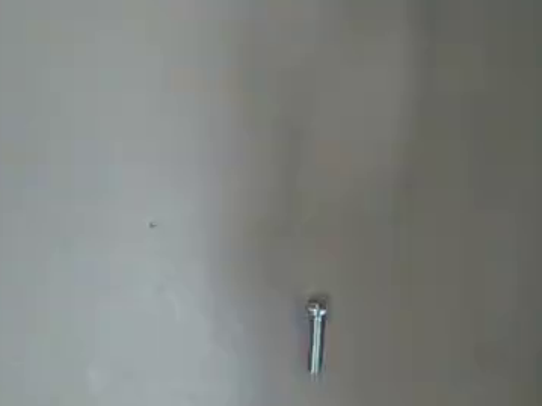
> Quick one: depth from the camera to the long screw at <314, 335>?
Roughly 26.2 cm from the viewpoint.
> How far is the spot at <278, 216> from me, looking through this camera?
Depth: 25.7 cm.
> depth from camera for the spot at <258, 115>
The depth is 25.3 cm.
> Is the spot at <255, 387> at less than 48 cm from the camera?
yes
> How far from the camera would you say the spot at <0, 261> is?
Around 27.3 cm.
